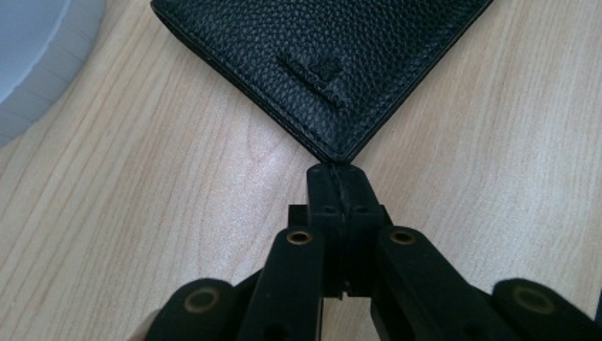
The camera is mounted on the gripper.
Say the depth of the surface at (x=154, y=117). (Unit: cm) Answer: 12.0
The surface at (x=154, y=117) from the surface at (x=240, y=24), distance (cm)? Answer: 4.9
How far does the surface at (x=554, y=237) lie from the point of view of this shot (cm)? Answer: 10.8
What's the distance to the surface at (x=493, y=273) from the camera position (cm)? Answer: 10.7
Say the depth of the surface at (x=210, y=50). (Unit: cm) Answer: 10.8
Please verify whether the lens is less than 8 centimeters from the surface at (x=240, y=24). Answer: nope
